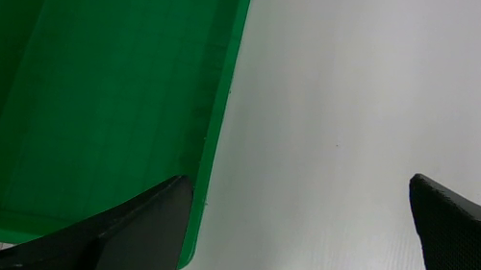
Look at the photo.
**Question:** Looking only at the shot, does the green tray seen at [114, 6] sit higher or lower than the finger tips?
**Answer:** higher

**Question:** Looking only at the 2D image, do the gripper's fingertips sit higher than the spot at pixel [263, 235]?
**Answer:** yes

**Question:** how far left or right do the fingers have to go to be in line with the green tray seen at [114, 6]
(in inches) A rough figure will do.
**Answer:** left: 8 inches

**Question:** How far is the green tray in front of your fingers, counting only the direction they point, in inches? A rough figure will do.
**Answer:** 12 inches

